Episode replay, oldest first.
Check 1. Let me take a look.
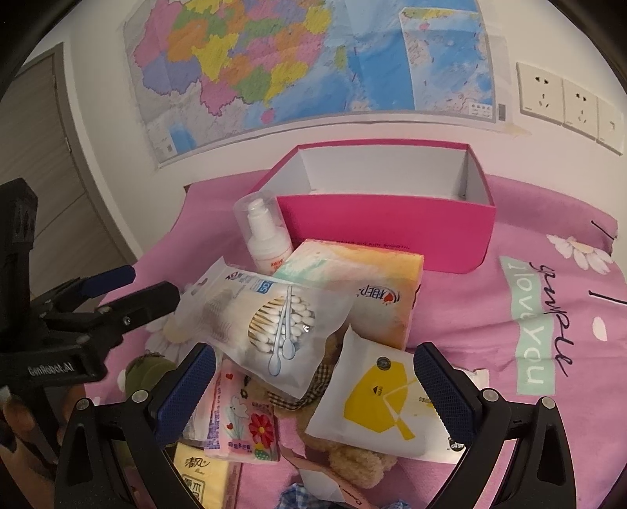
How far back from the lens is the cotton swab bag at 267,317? Roughly 6.7 inches from the viewpoint.
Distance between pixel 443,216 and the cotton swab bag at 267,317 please approx 6.9 inches
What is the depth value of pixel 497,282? The depth is 8.4 inches.
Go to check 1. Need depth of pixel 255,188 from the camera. Pixel 255,188 sits about 11.9 inches away.
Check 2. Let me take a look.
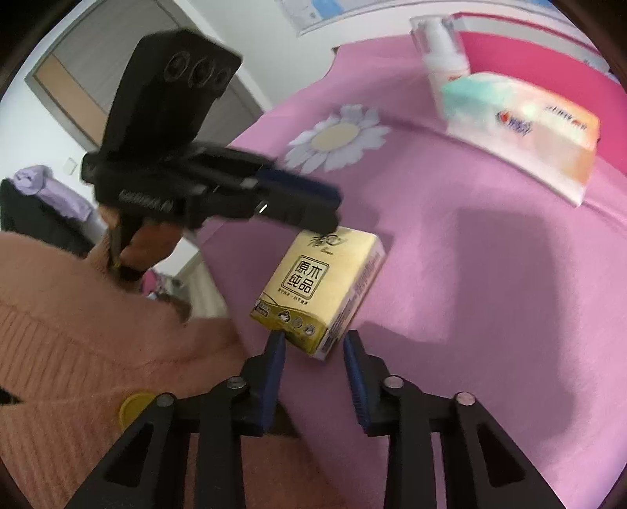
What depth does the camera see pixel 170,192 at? Estimated at 3.2 inches.
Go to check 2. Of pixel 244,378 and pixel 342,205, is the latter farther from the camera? Yes
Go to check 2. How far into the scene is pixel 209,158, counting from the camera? 5.6 inches, roughly.
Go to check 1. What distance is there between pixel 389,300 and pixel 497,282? It comes to 6.1 inches.
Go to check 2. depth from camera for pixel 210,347 Somewhere near 6.3 inches.
